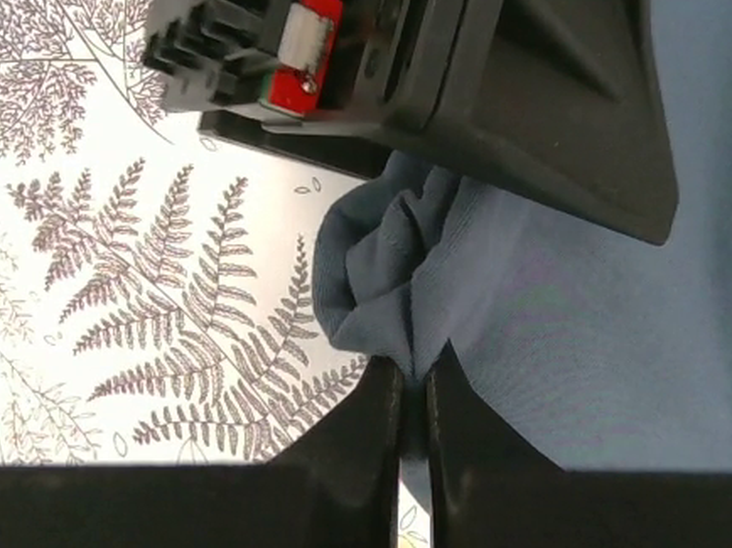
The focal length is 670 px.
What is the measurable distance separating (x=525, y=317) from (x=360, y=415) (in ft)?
0.329

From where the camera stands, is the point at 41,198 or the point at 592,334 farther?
the point at 41,198

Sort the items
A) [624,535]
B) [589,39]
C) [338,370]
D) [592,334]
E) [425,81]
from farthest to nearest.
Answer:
[338,370], [592,334], [589,39], [425,81], [624,535]

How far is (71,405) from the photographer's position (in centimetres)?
25.6

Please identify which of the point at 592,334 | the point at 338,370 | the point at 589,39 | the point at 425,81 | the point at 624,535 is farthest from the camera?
the point at 338,370

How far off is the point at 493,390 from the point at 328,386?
6.7 centimetres

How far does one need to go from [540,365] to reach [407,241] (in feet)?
0.220

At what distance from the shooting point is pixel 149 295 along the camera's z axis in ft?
0.799

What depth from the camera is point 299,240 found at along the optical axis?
23.0cm

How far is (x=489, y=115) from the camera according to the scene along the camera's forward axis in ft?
0.340

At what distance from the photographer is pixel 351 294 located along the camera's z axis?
5.94 inches

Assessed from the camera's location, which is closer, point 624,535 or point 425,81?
point 624,535

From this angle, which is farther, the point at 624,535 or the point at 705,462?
the point at 705,462

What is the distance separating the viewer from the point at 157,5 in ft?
0.478

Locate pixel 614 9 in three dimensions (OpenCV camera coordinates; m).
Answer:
(0.044, -0.047, 0.114)

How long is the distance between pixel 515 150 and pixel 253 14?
4.3 centimetres

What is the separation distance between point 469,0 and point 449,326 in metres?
0.069

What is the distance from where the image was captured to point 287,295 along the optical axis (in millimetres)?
233

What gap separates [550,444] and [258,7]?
15.0 cm

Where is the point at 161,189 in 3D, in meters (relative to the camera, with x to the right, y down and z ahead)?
(-0.071, -0.030, 0.238)

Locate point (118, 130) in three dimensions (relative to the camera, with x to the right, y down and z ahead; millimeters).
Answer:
(-86, -50, 238)

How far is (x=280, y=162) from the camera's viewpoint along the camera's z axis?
22.8cm

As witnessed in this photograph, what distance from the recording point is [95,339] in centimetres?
25.0
